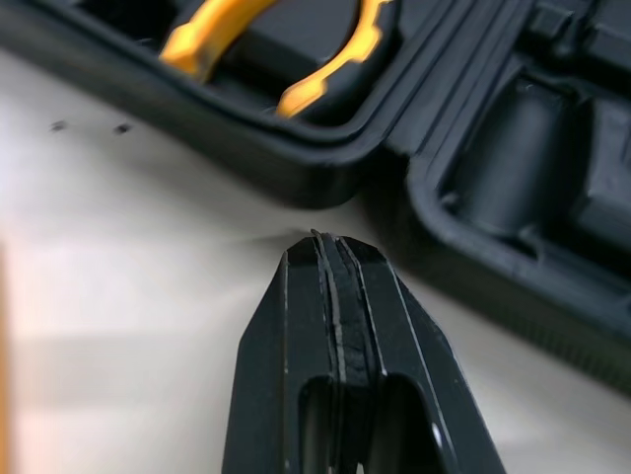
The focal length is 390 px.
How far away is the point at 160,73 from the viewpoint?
0.313ft

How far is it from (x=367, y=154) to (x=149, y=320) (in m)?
0.066

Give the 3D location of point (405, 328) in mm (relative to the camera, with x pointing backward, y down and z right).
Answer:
(-61, 14, 14)

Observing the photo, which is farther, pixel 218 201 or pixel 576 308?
pixel 218 201

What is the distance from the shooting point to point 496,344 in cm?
9.6

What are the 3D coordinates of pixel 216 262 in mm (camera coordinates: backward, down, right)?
(-100, 7, -26)

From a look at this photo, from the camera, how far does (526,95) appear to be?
0.116m

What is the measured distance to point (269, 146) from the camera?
0.294ft

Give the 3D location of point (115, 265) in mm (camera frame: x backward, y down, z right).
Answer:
(-100, 7, -52)

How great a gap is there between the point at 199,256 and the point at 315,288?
4.5 cm

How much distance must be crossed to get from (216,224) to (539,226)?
0.083 metres

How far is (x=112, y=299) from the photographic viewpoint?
0.096 m

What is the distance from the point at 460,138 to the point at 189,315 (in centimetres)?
7.9

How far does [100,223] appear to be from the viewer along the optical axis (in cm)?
10.5

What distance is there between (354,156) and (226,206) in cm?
4.0

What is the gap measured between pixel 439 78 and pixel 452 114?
1.2 cm

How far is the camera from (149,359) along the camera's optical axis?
0.295 feet

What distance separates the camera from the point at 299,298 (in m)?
0.065

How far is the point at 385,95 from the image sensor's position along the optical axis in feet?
0.307

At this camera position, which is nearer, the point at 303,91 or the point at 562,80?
the point at 303,91
